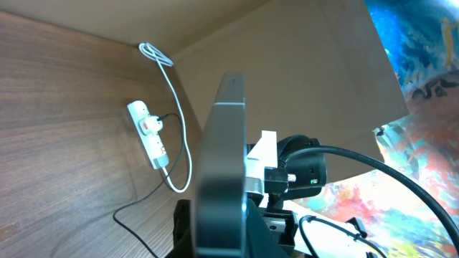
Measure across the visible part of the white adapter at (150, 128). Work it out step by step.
Physical span ≈ 20.4 cm
Edge pixels: (138, 100), (166, 165)
Span in the image = √((166 − 138)² + (165 − 100)²) = 71 px
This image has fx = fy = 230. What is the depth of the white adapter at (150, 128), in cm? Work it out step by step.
Depth = focal length × physical span / span in the image = 230 × 20.4 / 71 = 66.1 cm
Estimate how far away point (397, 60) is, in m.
1.969
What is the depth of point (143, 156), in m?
0.640
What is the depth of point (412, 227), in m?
2.181
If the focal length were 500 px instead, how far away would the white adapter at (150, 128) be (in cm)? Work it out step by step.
Depth = focal length × physical span / span in the image = 500 × 20.4 / 71 = 143.7 cm
